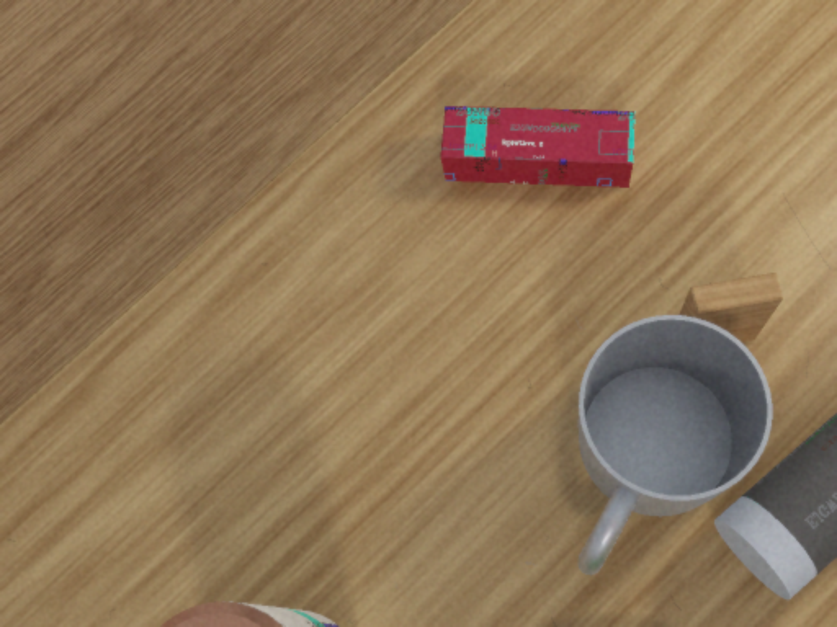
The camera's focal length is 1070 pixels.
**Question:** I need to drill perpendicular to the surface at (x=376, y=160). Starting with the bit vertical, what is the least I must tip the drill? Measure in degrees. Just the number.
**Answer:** 0

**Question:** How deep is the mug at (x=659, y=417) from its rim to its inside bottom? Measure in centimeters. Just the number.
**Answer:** 7.2

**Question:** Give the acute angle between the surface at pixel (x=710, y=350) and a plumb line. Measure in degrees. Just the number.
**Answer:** 1

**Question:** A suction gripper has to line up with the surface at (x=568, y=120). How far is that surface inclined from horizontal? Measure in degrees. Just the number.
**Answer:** 0

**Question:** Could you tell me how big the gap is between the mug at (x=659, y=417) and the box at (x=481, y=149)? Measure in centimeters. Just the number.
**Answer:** 8.9

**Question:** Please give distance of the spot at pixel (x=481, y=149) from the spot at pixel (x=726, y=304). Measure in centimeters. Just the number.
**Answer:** 14.2

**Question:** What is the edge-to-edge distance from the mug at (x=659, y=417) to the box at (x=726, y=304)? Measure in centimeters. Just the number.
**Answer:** 0.5

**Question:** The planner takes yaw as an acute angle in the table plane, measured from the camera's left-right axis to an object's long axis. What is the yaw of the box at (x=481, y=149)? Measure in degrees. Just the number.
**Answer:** 5

